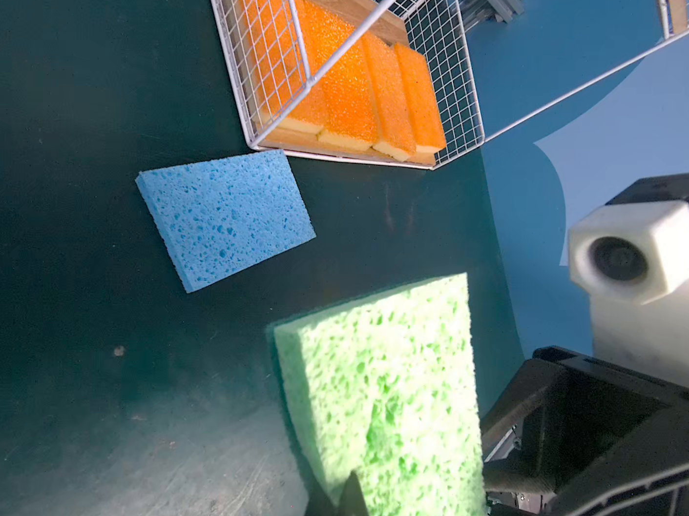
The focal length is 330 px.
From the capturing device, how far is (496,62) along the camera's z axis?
24.92 inches

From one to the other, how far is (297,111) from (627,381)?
0.261 m

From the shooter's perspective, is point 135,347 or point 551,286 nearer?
point 135,347

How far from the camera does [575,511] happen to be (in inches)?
3.96

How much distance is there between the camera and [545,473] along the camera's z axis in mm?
145

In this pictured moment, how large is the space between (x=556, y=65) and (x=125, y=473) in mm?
744

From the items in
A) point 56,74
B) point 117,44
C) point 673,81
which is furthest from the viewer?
point 673,81

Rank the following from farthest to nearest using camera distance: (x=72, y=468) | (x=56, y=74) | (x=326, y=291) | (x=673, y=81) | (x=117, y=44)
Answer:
(x=673, y=81), (x=326, y=291), (x=117, y=44), (x=56, y=74), (x=72, y=468)

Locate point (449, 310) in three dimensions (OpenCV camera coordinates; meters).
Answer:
(0.033, 0.016, 0.103)

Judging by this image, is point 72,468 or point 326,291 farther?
point 326,291

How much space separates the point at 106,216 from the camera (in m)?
0.194

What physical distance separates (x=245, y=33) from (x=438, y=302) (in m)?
0.252

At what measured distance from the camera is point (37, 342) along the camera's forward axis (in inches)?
6.27

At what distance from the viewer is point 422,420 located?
0.305 feet

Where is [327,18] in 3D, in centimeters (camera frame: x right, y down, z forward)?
(-1.7, -20.1, 32.4)

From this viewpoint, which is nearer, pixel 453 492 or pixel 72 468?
pixel 453 492

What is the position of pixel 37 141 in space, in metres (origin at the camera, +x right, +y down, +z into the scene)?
(-0.166, -0.058, 0.180)

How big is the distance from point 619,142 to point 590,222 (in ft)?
1.785

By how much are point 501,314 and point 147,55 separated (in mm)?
570

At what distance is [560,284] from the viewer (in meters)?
0.587

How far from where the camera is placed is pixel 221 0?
277 millimetres

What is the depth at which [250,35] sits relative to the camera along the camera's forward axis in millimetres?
255

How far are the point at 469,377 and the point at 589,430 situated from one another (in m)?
0.088
